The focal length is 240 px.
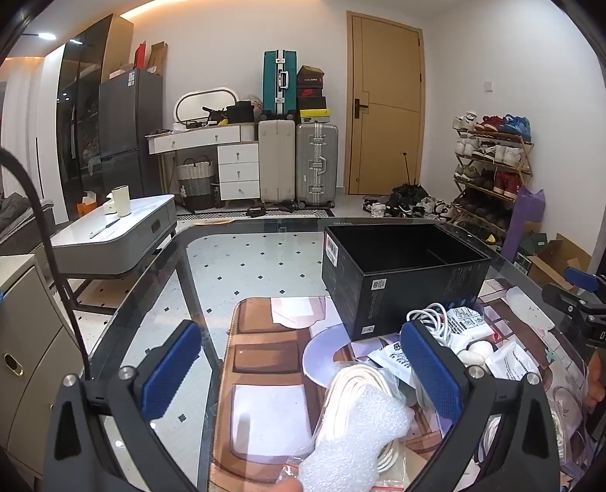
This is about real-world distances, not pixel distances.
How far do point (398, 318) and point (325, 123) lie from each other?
6.250 ft

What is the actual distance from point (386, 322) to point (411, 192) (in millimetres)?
2370

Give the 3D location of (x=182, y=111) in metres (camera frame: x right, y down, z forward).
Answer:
(-1.180, -1.334, 1.858)

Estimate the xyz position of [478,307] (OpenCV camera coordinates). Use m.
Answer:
(0.234, 0.081, 0.246)

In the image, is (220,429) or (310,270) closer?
(220,429)

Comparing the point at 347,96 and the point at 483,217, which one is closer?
the point at 483,217

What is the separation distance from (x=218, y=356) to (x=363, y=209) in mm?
1990

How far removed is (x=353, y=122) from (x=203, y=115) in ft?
4.93

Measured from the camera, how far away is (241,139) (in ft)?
5.76

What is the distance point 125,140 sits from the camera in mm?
1530

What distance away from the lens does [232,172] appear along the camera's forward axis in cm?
186.4

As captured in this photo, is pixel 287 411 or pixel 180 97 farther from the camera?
pixel 180 97

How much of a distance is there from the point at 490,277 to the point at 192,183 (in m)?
2.15

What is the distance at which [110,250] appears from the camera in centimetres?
64.5

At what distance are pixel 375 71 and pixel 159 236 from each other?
2.48 m

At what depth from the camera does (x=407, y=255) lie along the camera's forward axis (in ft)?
1.06

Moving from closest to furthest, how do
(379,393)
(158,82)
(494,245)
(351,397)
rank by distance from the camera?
(379,393)
(351,397)
(494,245)
(158,82)

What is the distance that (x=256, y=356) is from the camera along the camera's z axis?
0.20 meters

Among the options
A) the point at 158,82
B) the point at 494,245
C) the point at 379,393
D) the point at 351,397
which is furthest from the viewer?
the point at 158,82

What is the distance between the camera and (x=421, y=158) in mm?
2366

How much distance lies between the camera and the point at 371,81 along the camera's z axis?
196.3 cm

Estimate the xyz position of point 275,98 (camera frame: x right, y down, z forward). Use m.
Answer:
(-0.223, -1.203, 1.651)

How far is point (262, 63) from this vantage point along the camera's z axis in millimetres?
1796
